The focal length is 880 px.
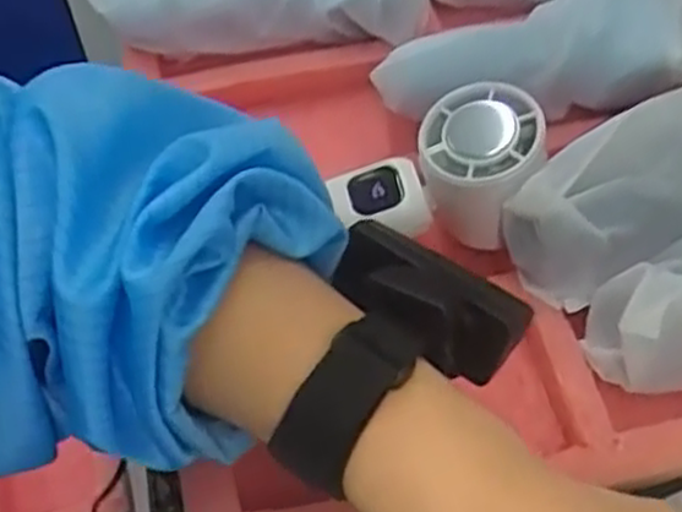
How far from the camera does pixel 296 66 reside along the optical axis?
485 millimetres

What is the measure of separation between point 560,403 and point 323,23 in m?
0.239

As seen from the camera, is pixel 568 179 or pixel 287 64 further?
pixel 287 64

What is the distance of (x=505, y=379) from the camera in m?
0.379

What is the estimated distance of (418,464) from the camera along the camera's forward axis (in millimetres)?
250

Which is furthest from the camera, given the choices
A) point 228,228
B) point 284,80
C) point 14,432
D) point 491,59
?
point 284,80

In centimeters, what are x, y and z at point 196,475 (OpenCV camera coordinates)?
(-5.5, 8.4, 33.2)

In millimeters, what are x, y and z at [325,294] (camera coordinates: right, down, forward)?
(-6, 14, 309)

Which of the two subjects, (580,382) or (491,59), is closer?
(580,382)

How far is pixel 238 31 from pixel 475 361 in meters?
0.252

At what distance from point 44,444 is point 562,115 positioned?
0.299m

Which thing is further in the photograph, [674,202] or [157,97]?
[674,202]

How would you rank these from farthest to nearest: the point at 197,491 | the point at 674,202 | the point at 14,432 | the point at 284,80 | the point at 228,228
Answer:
the point at 284,80
the point at 674,202
the point at 197,491
the point at 14,432
the point at 228,228

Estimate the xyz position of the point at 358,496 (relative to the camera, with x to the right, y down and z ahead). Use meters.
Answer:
(0.005, 0.071, 0.254)

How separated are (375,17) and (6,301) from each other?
277 millimetres

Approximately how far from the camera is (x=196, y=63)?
483 mm

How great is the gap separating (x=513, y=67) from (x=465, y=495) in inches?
9.77

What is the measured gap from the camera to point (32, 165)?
0.276 metres

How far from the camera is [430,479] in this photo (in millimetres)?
248

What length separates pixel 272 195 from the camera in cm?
28.6

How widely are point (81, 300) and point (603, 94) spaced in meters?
0.287

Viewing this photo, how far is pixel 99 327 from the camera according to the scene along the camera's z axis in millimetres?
268

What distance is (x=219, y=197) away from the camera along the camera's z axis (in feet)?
0.867
